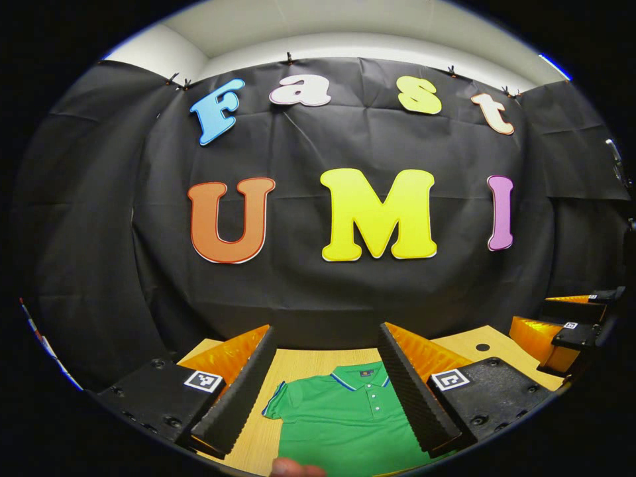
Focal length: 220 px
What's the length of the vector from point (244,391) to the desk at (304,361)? 55.8 cm.
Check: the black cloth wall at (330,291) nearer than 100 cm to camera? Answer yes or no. Yes.
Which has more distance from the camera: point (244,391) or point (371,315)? Point (371,315).
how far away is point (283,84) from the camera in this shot 58.3 cm.
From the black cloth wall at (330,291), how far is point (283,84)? 84.2 cm.
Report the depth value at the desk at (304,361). 52.3 cm.
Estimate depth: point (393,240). 56.7 cm.
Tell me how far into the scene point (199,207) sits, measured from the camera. 59.8 cm.
